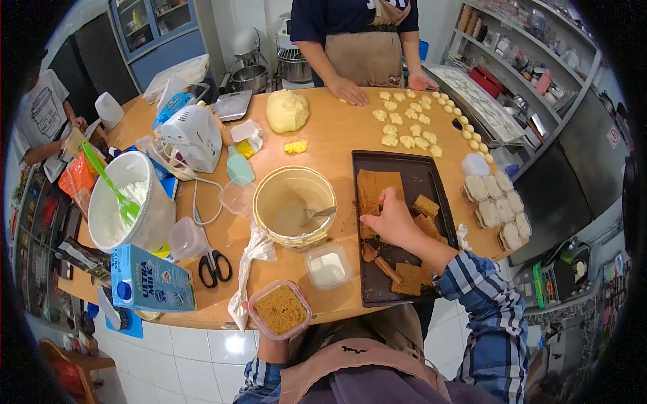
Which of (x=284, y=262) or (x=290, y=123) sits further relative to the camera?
(x=290, y=123)

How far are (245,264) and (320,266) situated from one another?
5.85 inches

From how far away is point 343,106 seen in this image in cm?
62.2

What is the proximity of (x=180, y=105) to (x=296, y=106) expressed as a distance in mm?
440

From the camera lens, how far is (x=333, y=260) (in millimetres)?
392

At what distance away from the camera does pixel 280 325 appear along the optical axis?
0.848 feet

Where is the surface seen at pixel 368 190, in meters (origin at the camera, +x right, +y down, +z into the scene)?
(0.094, -0.027, 0.425)

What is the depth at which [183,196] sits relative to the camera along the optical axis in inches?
17.91

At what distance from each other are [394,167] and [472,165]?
0.264 meters

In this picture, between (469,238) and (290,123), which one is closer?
(469,238)

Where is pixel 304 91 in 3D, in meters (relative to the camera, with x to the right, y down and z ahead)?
(-0.069, -0.391, 0.650)

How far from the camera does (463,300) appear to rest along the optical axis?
9.89 inches

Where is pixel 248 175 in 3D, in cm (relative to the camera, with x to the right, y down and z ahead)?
(-18.6, -6.8, 48.2)

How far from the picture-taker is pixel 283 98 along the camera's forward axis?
22.61 inches

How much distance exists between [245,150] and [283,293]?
39.0 cm

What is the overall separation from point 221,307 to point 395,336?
43.4cm

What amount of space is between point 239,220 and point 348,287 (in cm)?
27.2

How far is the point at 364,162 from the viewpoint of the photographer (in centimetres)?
50.0

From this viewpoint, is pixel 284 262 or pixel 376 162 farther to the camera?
pixel 376 162

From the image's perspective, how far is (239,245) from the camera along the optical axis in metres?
0.406

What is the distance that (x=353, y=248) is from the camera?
40.5cm
